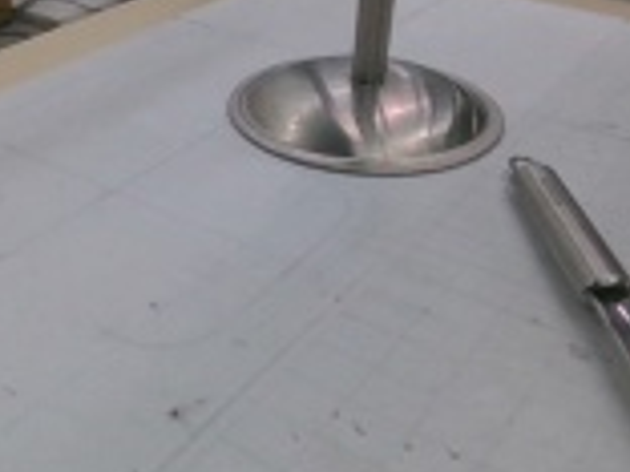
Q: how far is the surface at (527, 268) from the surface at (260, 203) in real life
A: approx. 119 mm
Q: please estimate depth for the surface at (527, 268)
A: approx. 371 mm
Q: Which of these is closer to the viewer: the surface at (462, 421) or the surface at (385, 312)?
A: the surface at (462, 421)
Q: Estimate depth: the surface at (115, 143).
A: approx. 444 mm
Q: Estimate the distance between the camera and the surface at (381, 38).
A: approx. 464 mm
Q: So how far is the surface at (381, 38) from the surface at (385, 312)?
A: approx. 181 mm
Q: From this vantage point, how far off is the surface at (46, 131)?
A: approx. 452 mm
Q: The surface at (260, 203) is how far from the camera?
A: approx. 402 mm
